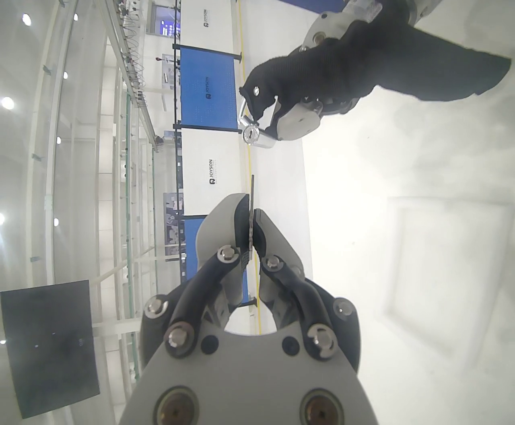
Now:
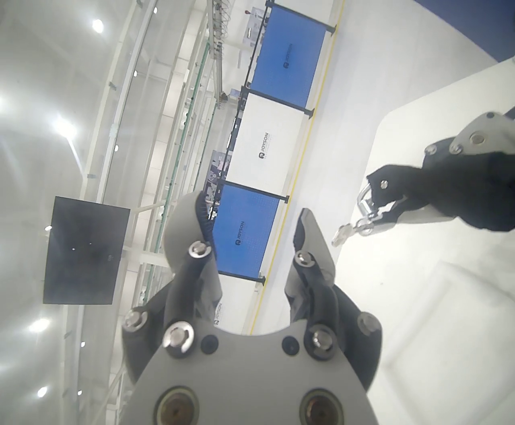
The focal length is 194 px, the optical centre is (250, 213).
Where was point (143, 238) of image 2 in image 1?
[113, 309]
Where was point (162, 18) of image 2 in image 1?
[75, 81]
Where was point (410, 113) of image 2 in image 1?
hidden
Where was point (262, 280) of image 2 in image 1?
[254, 301]
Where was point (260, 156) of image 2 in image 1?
[211, 182]
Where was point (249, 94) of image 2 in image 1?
[182, 129]
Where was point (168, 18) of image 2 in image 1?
[80, 80]
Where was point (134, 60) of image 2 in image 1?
[54, 127]
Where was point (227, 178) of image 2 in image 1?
[184, 214]
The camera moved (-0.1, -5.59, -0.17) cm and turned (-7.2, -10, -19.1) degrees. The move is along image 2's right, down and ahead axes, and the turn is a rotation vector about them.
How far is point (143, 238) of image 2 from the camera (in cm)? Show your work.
In image 1: (113, 309)
Lens distortion: too large to triangulate
Depth by eye: about 448.2 cm
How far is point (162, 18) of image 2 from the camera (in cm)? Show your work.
In image 1: (75, 81)
Lens distortion: too large to triangulate
Depth by eye: about 411.9 cm
